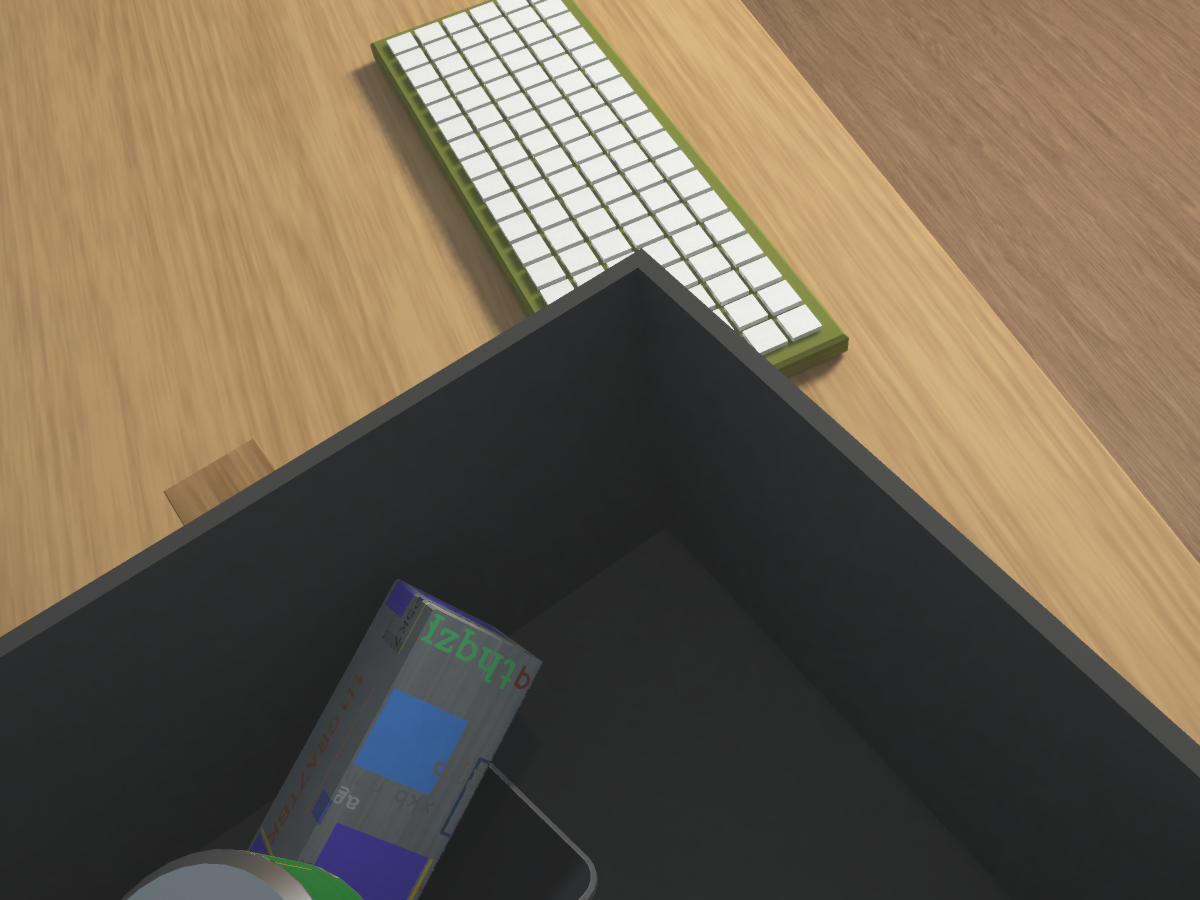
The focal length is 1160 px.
[INFO] camera-to-keyboard at pixel column 588, row 171 distance: 0.642 meters
[INFO] pixel column 510, row 284/pixel column 1126, row 506 farther from lens: pixel column 510, row 284
[INFO] 3D distance between pixel column 1046, row 268 and the keyboard at pixel column 588, row 171: 1.243 meters
[INFO] pixel column 1149, row 74 distance from lens: 1.907 meters
[INFO] estimated 3D distance, pixel column 791, row 44 to pixel column 1149, row 74: 0.592 meters
[INFO] pixel column 1126, row 506–pixel column 272, row 290 distance: 0.446 meters
[INFO] pixel column 510, row 284 / pixel column 517, row 411 distance: 0.228 meters
